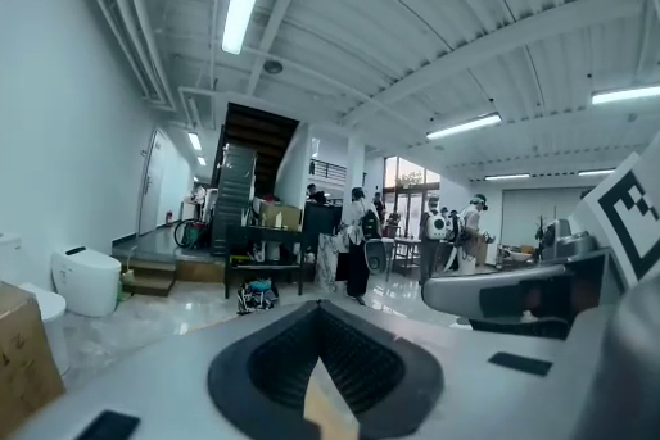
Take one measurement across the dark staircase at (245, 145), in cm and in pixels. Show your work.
Real span ~ 128.9 cm
Edges: (220, 136), (282, 159)
Apparent span = sqrt((282 - 220)**2 + (159 - 136)**2) = 66 px
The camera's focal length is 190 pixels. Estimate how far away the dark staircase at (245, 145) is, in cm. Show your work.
Depth = focal length * real span / apparent span = 190 * 128.9 / 66 = 371.1 cm
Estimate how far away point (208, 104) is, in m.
2.903
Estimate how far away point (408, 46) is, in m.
1.532
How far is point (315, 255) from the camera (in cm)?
314.1
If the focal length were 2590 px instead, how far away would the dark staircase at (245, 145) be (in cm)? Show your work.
Depth = focal length * real span / apparent span = 2590 * 128.9 / 66 = 5058.3 cm
